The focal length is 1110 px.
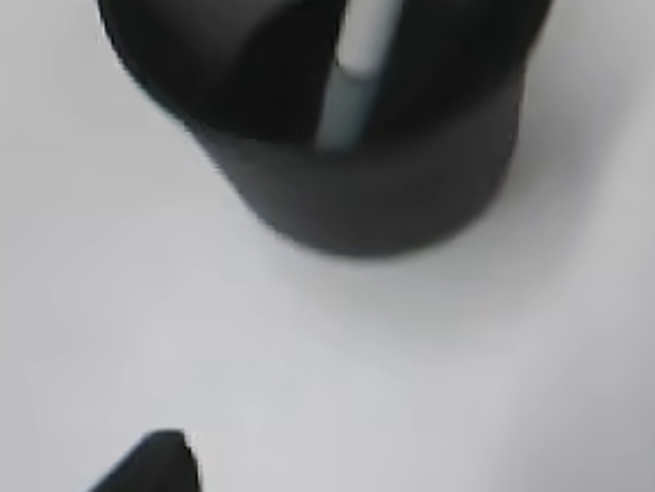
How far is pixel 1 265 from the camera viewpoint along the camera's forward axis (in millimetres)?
290

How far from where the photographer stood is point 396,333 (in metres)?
0.273

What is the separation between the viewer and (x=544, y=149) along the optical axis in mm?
279

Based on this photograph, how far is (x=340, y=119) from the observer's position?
0.814ft

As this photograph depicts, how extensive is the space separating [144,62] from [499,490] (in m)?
0.131

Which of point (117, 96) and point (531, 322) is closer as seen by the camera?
point (531, 322)

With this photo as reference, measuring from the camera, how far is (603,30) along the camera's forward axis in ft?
0.934

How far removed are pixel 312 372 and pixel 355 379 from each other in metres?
0.011

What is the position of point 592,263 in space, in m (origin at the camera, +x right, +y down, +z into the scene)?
(0.065, 0.004, 0.271)

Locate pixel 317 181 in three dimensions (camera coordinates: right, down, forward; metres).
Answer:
(-0.002, -0.011, 0.199)

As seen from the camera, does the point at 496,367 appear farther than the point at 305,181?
Yes

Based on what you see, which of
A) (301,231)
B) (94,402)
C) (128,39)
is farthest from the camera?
(94,402)

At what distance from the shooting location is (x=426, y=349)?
0.272m

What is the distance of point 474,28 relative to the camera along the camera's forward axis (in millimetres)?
266

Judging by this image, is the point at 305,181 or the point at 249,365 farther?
the point at 249,365

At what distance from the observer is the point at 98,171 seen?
0.293 m

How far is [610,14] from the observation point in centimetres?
28.6

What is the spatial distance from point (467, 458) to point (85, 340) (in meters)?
0.099

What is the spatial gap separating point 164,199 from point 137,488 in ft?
0.622

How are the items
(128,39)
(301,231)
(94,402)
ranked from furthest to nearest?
(94,402)
(301,231)
(128,39)

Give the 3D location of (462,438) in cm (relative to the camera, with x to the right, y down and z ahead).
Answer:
(3.2, 4.6, 26.6)

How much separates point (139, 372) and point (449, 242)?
8.2cm

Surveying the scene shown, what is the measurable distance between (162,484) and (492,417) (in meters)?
0.171
